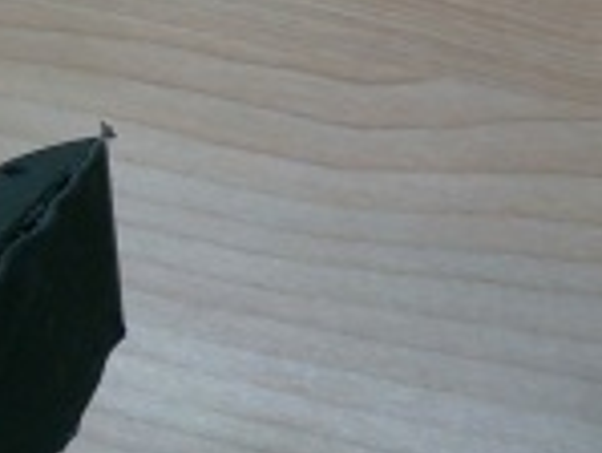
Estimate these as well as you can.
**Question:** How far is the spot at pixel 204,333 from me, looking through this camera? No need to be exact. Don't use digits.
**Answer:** fifteen centimetres

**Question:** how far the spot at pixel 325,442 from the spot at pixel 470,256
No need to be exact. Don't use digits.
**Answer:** four centimetres

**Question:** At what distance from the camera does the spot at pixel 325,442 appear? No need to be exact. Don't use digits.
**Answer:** fourteen centimetres

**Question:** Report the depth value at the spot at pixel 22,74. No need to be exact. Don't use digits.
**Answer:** eighteen centimetres

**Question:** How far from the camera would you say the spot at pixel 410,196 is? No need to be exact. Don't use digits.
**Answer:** fifteen centimetres

